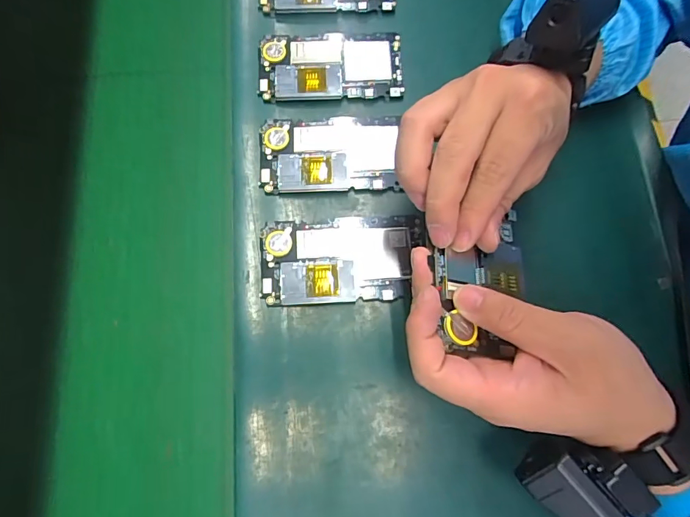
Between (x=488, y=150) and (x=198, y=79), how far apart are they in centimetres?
28.8

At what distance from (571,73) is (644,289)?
0.578 ft

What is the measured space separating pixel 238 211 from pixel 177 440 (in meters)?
0.175

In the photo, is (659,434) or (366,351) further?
(366,351)

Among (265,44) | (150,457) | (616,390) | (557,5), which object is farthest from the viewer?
(265,44)

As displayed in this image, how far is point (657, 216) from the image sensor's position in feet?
1.186

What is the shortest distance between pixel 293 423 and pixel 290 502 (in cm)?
5.0

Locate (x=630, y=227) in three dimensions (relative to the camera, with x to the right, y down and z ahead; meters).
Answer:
(0.232, -0.025, 0.360)

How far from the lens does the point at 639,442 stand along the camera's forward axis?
22.5 cm

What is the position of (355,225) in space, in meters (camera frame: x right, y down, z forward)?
(0.009, -0.026, 0.351)

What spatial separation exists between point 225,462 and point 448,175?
9.58 inches

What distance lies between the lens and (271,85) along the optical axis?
38.4cm

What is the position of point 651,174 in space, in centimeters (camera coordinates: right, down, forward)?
(25.8, -7.1, 37.1)

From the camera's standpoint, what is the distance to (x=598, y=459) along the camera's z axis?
23.1 cm

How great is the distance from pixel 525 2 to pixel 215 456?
0.417 m

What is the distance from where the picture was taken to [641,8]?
32.1cm

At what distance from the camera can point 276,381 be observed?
1.050 feet

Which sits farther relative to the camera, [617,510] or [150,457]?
[150,457]

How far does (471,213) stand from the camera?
9.71 inches

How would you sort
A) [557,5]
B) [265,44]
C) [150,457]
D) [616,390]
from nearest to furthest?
[616,390], [557,5], [150,457], [265,44]

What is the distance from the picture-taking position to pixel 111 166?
37.5cm

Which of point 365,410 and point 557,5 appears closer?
point 557,5

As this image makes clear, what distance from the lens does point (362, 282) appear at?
1.108ft
